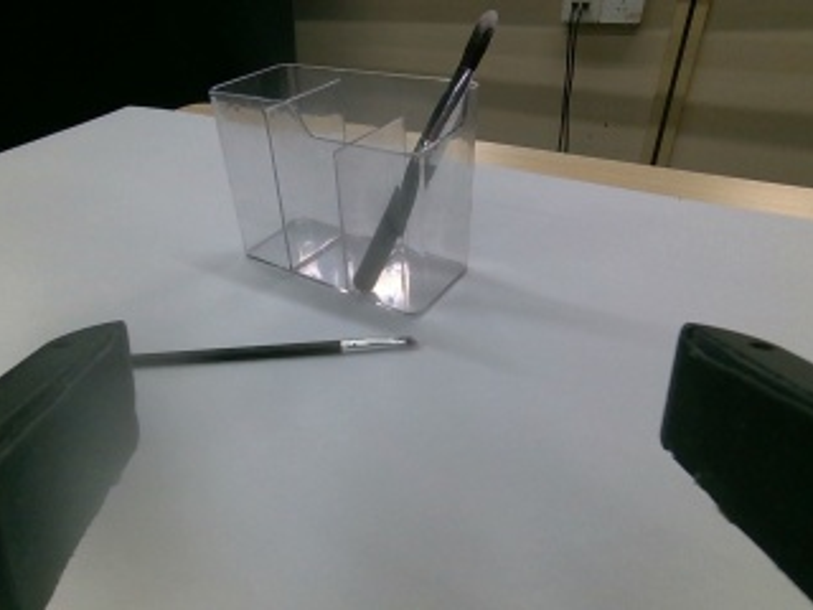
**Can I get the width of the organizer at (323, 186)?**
My estimate is 132 millimetres.

